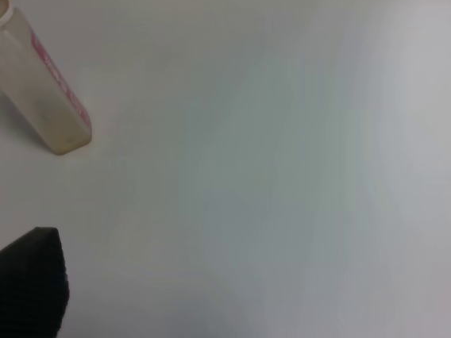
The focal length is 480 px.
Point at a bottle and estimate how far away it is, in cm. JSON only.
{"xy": [32, 82], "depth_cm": 36.7}
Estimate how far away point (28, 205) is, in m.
0.404
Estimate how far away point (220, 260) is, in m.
0.357
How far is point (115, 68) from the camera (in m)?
0.500
